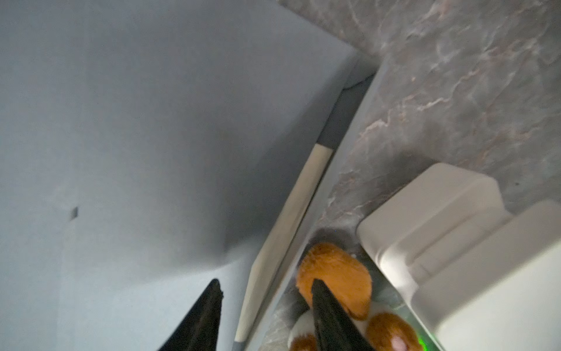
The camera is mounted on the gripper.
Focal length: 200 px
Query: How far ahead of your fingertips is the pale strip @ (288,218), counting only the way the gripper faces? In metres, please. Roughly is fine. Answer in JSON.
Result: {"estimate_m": 0.02}
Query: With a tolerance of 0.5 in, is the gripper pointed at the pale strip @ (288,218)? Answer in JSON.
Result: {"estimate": false}
